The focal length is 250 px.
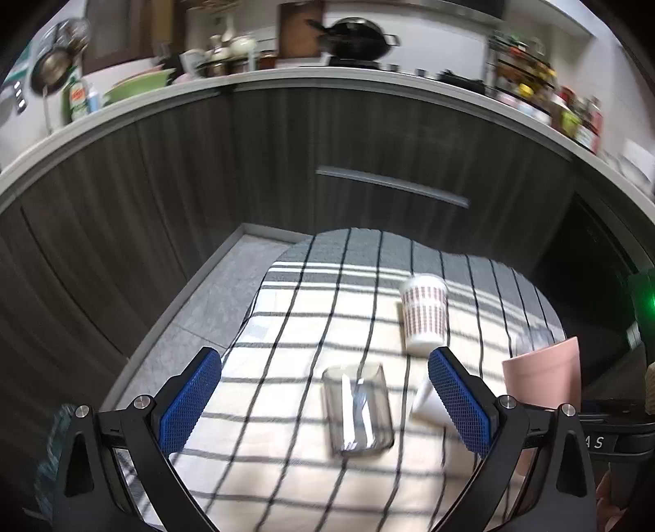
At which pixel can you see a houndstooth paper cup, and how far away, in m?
[426, 311], 0.300 m

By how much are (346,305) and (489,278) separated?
0.305m

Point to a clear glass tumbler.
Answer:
[358,409]

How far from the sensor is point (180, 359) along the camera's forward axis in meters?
0.779

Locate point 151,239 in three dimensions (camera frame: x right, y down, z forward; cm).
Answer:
(-56.3, -12.5, 67.3)

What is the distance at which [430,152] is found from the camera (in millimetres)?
720

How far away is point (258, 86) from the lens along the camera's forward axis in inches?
28.10

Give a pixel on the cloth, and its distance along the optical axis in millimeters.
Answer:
[287, 450], 224 millimeters

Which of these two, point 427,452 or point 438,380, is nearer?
point 438,380

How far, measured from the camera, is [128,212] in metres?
0.551

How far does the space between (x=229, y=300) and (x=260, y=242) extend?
37.9 cm

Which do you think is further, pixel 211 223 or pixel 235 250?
pixel 235 250

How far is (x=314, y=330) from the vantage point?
1.120 feet

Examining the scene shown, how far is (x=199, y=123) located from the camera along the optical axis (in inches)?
27.55

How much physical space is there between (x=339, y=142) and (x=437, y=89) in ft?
1.303

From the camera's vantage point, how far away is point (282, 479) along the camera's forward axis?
199 mm

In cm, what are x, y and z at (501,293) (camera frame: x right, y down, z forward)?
(34.4, 3.0, 39.7)

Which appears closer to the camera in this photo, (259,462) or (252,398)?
(259,462)

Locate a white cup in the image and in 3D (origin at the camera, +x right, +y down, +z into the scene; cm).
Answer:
(426, 403), at (10.6, 13.1, 22.1)

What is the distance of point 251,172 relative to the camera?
1.003 m

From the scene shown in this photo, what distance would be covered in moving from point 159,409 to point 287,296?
1.051ft
